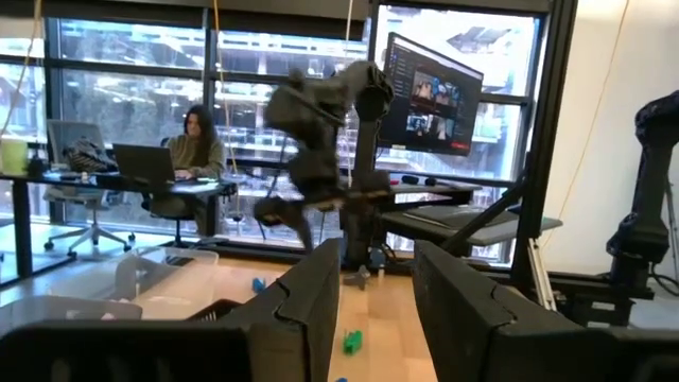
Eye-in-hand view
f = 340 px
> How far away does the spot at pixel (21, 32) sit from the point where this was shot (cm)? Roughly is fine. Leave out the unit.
299
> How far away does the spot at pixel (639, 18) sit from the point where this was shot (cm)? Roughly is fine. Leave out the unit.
256
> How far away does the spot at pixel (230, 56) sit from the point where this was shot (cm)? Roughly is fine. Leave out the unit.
313
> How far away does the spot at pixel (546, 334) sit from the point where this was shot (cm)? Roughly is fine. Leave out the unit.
5
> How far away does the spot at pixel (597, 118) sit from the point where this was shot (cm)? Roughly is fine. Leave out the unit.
269
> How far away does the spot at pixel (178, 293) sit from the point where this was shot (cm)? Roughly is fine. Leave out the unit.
59
